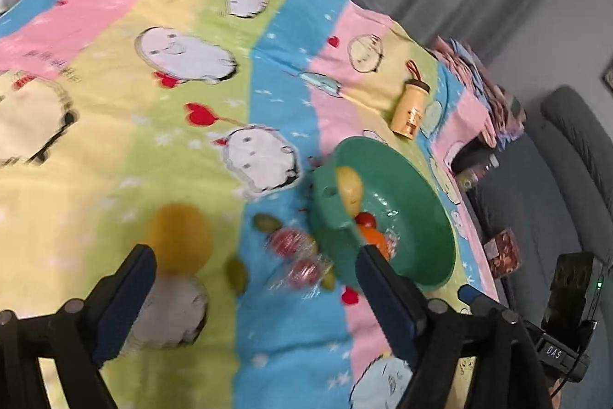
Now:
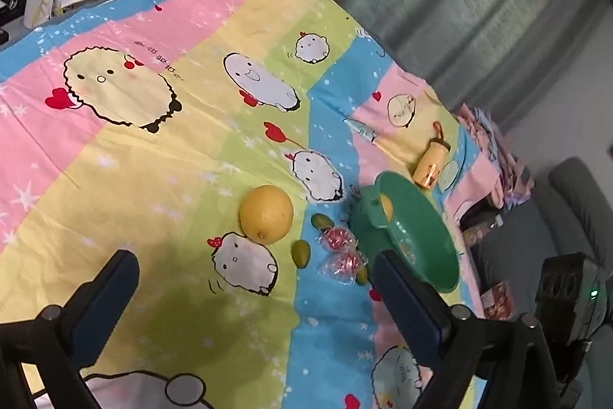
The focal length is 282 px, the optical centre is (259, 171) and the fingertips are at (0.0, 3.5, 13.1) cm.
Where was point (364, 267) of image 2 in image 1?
[330, 271]
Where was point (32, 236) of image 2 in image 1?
out of view
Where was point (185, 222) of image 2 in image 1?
[81, 271]
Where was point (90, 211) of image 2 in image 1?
out of view
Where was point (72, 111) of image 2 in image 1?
out of view
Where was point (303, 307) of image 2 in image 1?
[247, 343]
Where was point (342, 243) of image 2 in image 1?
[293, 249]
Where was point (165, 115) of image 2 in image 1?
[57, 134]
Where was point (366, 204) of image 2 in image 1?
[319, 196]
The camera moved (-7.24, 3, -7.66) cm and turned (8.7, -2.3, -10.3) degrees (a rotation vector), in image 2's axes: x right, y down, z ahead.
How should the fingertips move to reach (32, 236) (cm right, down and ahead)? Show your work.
Match in image 1: out of view, so can't triangulate
Depth ≈ 14.9 cm
Right of the camera ≈ -16.3 cm
Down from the camera ≈ 4.7 cm
Offset = (right, down, depth) − fingertips = (-16.3, 4.7, 14.9) − (0.0, 3.5, 13.1) = (-16.3, 1.2, 1.8) cm
Is that point where the fingertips would close? no
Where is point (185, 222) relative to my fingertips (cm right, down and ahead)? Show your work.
Match in image 1: (81, 271)
Lens distortion: too large to triangulate
Depth ≈ 24.1 cm
Right of the camera ≈ -6.6 cm
Down from the camera ≈ 4.5 cm
Offset = (right, down, depth) − fingertips = (-6.6, 4.5, 24.1) − (0.0, 3.5, 13.1) = (-6.6, 1.0, 11.0) cm
Is that point where the fingertips would close? no
